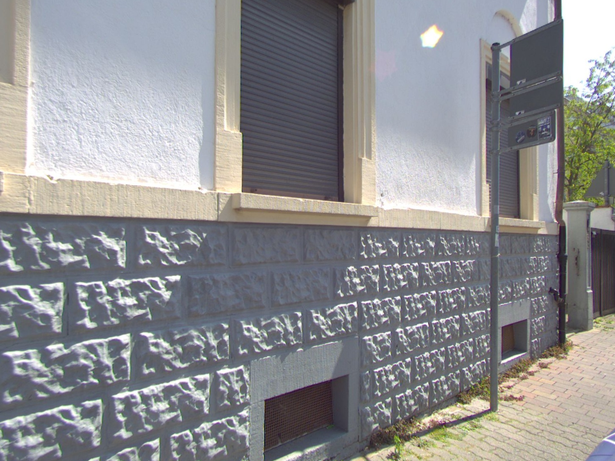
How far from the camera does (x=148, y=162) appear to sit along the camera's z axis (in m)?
1.88

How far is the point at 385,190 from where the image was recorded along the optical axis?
3164mm

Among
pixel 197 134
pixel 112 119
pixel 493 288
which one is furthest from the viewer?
pixel 493 288

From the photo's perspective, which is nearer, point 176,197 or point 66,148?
point 66,148

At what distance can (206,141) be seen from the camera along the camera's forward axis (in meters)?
2.13

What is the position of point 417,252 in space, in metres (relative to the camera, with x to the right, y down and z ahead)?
(0.85, 0.17, 3.34)

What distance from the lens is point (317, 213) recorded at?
2.58 metres

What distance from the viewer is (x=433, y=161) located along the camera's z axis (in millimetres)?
3657

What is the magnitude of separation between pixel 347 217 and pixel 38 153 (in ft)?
5.90

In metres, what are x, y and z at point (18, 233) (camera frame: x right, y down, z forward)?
(-1.08, 0.01, 1.50)

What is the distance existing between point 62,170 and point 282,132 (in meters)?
1.33

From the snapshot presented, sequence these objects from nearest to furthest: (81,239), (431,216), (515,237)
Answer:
(81,239), (431,216), (515,237)

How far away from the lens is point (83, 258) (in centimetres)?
164

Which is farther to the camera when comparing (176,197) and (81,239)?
(176,197)

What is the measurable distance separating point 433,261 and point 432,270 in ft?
0.27

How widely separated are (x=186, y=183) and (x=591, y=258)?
22.9 feet

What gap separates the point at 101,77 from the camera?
1758 mm

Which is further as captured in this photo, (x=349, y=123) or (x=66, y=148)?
(x=349, y=123)

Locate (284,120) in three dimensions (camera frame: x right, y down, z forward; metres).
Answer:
(-0.15, -0.67, 2.62)

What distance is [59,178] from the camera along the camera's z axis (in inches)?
63.3

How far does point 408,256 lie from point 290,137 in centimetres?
131

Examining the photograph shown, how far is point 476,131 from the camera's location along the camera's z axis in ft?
13.7

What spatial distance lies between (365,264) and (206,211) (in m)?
1.27
